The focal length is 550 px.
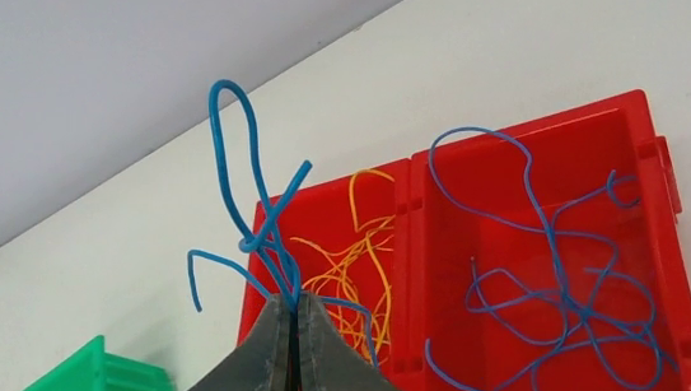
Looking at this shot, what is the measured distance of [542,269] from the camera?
1.088 feet

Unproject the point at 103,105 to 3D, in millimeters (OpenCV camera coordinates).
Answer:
(-280, -104, 623)

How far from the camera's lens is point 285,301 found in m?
0.134

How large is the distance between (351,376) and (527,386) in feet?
0.825

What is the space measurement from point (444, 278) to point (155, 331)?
33.3cm

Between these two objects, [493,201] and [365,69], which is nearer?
[493,201]

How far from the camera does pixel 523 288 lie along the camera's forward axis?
0.331 metres

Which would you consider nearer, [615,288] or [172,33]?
[615,288]

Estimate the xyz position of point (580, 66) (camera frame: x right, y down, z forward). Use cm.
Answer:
(15.7, -8.5, 39.0)

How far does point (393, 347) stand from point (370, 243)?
12.1 centimetres

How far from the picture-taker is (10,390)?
24.59 inches

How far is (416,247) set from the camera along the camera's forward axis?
299 mm

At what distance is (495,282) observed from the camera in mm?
343

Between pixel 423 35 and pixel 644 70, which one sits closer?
pixel 644 70

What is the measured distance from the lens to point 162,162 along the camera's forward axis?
0.657 metres

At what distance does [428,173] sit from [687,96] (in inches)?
6.27

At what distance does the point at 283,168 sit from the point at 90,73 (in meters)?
0.252

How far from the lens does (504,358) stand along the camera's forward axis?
12.55 inches

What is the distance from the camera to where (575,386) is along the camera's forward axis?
0.957ft

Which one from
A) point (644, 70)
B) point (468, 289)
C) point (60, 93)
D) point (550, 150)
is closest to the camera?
point (550, 150)

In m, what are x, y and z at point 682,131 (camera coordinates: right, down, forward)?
(0.191, -0.035, 0.331)

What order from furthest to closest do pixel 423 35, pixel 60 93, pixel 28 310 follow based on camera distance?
pixel 28 310, pixel 60 93, pixel 423 35

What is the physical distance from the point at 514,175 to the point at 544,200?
3.7 centimetres
